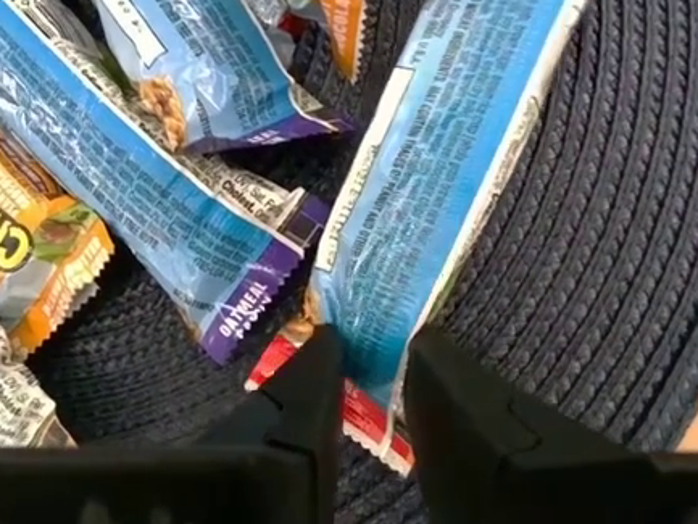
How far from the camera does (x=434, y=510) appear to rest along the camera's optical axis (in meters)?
0.083

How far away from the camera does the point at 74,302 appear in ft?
0.399

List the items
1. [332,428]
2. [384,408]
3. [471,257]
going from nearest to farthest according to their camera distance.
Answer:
[332,428], [384,408], [471,257]

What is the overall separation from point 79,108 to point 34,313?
1.94 inches

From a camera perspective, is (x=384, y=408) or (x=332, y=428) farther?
(x=384, y=408)

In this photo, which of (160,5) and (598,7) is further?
(598,7)

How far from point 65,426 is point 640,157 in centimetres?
15.3

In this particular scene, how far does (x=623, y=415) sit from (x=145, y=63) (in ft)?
0.421

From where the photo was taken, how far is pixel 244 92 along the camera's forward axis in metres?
0.111

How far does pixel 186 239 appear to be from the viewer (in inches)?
4.36

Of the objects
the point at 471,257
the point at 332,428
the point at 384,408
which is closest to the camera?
the point at 332,428

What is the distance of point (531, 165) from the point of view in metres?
0.128

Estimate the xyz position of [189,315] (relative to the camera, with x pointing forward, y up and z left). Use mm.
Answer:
(117, -12, 36)

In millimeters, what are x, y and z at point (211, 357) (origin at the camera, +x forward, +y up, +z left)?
(117, -22, 31)

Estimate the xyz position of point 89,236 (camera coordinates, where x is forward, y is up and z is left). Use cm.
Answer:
(11.8, 0.6, 6.0)

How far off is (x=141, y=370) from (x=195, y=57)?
0.075 meters

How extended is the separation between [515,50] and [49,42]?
105mm

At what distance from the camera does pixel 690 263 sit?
0.121m

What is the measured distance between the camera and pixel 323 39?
0.136 meters

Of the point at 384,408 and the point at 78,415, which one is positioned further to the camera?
the point at 78,415

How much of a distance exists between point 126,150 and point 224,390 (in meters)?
0.059

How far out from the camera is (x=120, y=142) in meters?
0.112

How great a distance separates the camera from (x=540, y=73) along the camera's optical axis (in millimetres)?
99
